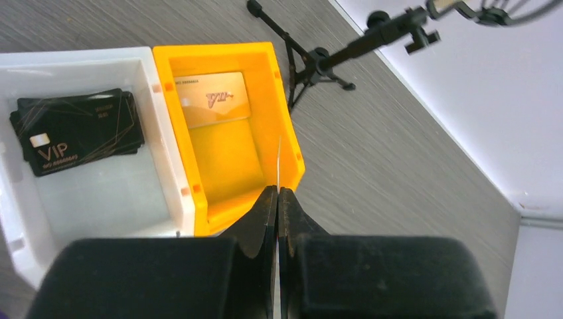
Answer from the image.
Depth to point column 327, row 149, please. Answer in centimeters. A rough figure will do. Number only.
43
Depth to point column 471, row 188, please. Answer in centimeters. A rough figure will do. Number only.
64
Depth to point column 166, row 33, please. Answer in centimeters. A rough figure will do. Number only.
32
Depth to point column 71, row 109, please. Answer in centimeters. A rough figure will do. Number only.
25
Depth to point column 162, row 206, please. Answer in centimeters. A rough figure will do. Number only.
30
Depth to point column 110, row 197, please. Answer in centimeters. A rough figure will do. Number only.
28
